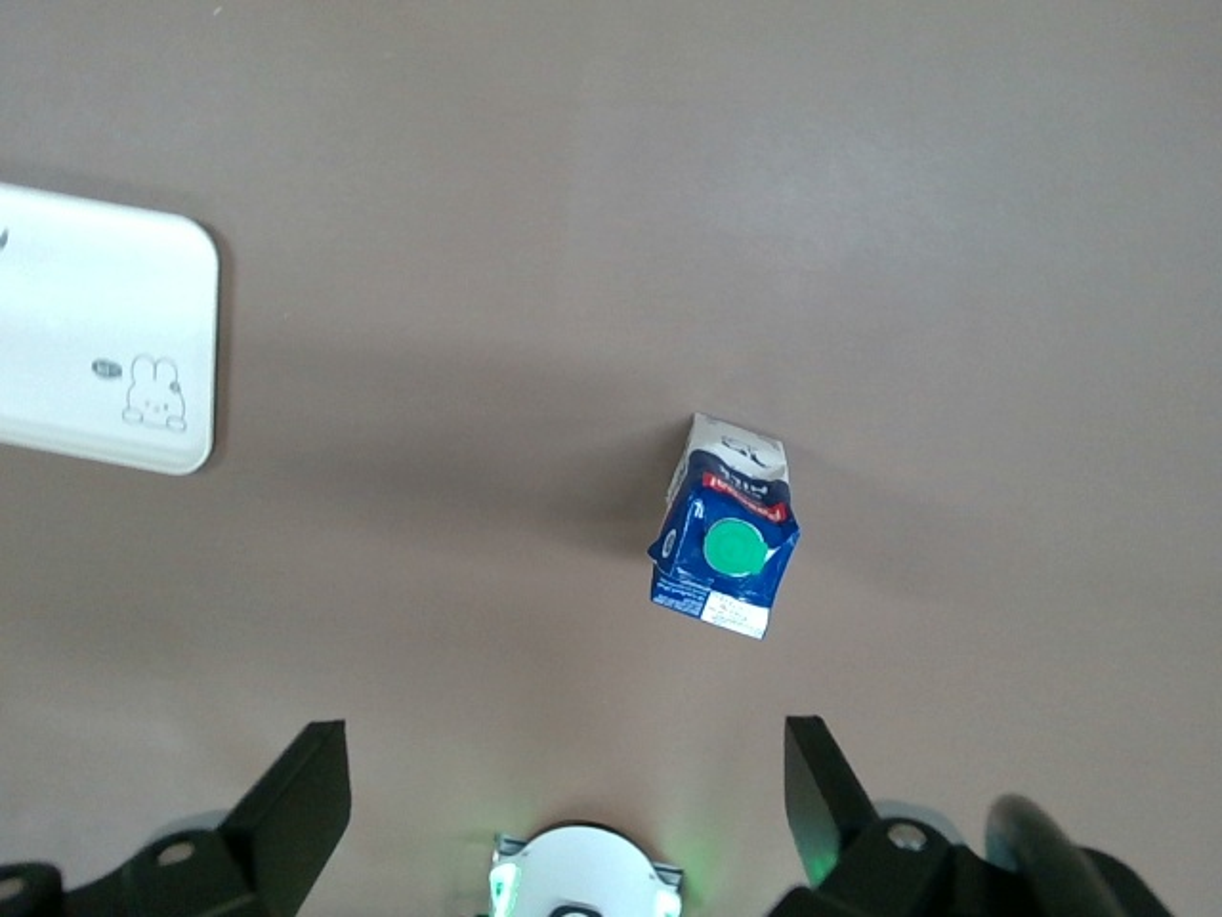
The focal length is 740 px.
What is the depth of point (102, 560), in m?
0.693
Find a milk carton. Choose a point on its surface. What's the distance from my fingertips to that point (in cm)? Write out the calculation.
Where the fingertips would meet: pixel (566, 730), depth: about 16.4 cm
Milk carton: pixel (728, 539), depth: about 42.1 cm
Ahead = object depth - fingertip depth = 42.1 - 16.4 = 25.7 cm
Right of the fingertips: about 7.5 cm
Down from the fingertips: about -1.5 cm
Straight-line distance = sqrt(ahead^2 + right^2 + down^2) = sqrt(25.7^2 + 7.5^2 + (-1.5)^2) = 26.8 cm
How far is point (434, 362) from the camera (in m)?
0.616
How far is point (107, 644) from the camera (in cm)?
71.6
